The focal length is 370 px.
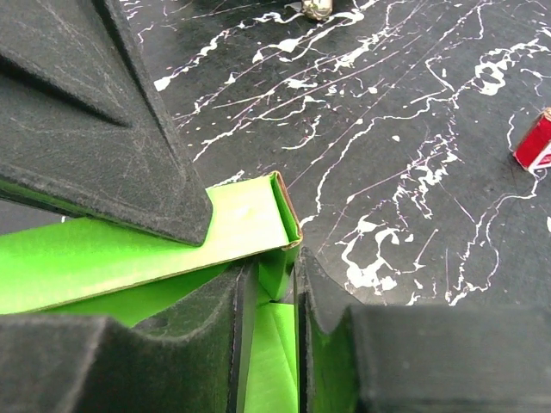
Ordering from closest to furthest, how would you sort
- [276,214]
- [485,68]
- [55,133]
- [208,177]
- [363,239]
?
1. [55,133]
2. [276,214]
3. [363,239]
4. [208,177]
5. [485,68]

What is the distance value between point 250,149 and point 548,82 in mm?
243

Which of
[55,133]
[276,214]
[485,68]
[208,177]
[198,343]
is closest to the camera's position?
[198,343]

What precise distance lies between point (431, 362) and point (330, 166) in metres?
0.20

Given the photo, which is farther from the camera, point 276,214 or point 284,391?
point 284,391

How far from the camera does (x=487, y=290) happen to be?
182 mm

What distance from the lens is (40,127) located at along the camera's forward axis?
0.08 metres

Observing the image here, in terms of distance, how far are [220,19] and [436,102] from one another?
0.19m

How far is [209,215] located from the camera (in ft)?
0.35

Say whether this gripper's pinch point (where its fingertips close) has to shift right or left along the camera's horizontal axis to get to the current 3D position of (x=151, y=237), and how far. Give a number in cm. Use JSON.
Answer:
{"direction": "left", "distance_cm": 3.4}

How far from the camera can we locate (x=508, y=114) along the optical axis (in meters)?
0.26

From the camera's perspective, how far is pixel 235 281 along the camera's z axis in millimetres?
105

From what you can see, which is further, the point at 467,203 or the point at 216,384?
the point at 467,203

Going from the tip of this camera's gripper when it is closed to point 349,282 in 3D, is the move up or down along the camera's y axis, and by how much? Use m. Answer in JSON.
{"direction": "down", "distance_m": 0.019}

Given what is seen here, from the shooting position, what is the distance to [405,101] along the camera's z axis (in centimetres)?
26.3

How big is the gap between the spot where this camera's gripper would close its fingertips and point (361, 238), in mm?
67

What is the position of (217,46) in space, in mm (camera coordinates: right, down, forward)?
(-45, -124, 293)

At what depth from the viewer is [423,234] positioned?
200 mm

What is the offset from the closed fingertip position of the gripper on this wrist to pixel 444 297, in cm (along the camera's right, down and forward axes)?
(8.4, 2.6, 3.0)

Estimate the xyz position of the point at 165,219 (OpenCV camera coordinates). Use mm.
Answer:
(-28, 3, 98)

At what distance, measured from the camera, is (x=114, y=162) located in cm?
9.0

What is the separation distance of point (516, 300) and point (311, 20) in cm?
26.5

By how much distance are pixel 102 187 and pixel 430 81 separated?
0.858 ft

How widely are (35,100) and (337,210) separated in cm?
15.5

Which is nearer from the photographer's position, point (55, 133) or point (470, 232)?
point (55, 133)

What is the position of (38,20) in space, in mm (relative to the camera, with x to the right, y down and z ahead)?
(-50, -39, 81)

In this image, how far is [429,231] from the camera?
0.20 metres
